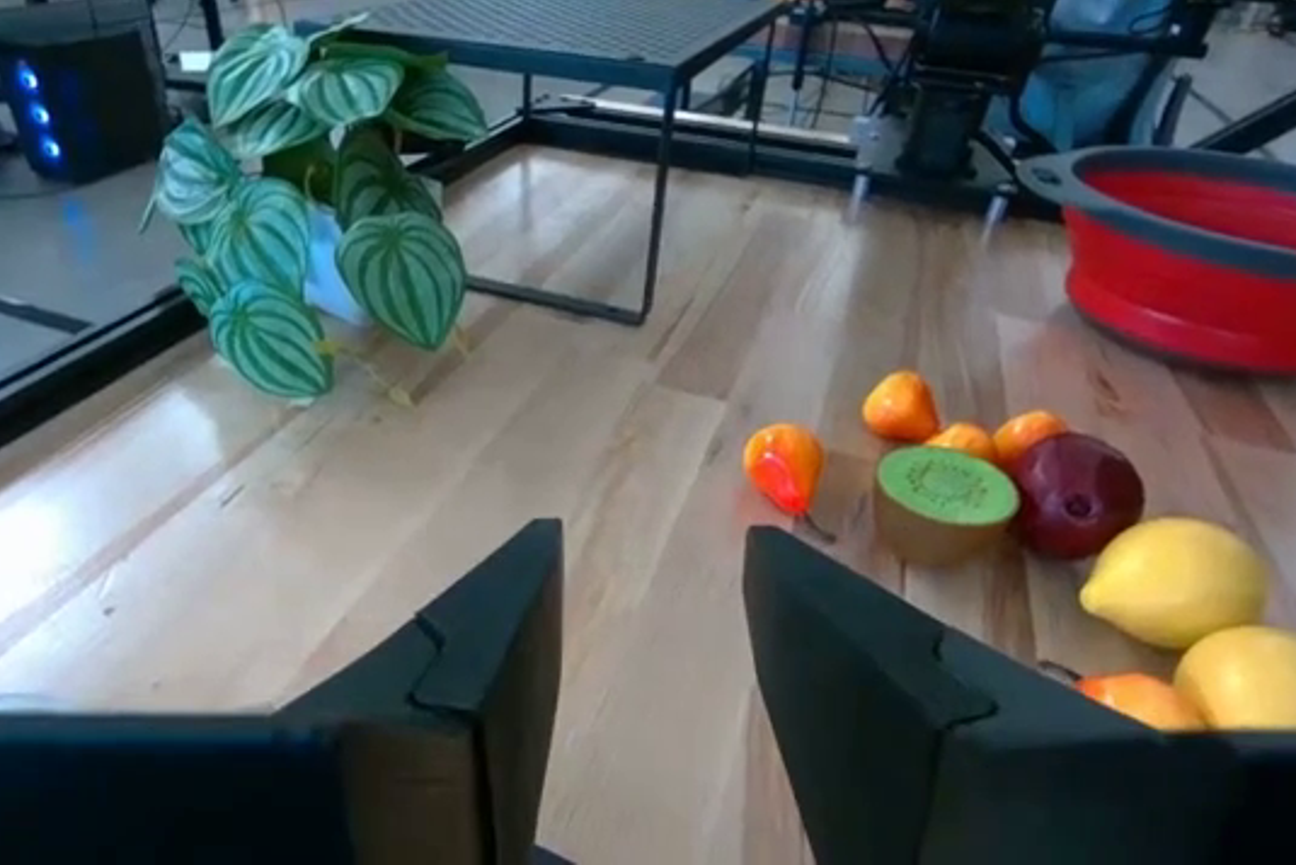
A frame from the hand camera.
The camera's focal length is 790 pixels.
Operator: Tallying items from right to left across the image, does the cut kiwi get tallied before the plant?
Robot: Yes.
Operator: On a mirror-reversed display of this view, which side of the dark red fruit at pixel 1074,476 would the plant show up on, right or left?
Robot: Right.
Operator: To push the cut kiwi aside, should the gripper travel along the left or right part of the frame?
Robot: Right.
